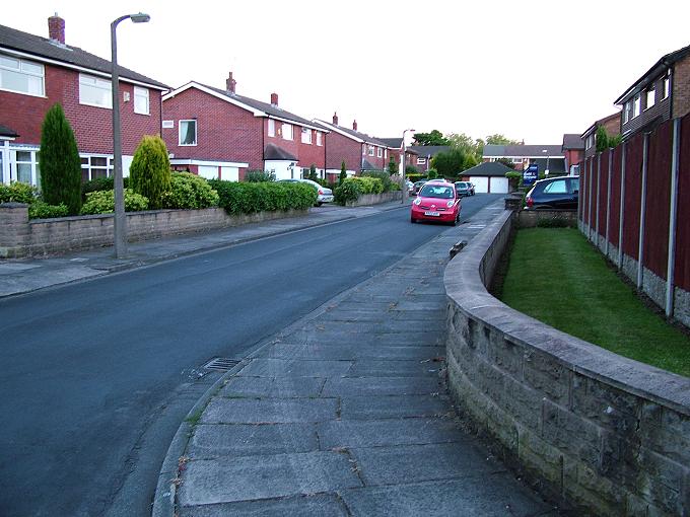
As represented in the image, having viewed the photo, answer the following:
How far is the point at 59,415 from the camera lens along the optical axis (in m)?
5.81

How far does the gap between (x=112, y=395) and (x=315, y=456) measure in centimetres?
248

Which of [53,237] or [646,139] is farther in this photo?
[53,237]

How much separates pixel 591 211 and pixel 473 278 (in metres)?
10.6

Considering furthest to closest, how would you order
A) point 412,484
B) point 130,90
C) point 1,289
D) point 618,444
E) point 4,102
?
point 130,90
point 4,102
point 1,289
point 412,484
point 618,444

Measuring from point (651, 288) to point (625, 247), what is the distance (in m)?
2.40

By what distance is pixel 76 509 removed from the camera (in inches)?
166

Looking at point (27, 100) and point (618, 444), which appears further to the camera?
point (27, 100)

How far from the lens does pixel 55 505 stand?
168 inches

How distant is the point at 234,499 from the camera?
414 cm

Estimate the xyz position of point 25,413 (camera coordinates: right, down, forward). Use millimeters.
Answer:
(-2623, 1272, 5836)

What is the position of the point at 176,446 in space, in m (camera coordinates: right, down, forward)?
(-1.20, 1.33, 5.03)

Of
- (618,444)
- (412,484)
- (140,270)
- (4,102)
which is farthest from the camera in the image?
(4,102)

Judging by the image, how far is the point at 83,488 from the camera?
450 cm

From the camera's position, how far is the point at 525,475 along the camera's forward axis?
420 cm

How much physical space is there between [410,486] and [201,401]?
2456mm

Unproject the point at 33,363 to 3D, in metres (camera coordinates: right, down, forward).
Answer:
(-3.24, 1.10, 7.40)

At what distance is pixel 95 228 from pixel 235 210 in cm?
815

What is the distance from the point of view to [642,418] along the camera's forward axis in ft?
10.8

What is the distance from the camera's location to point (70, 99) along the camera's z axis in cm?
2741

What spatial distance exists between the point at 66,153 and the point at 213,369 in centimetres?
1330

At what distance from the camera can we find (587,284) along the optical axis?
10.3 m

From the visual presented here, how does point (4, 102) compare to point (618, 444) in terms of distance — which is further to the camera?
point (4, 102)
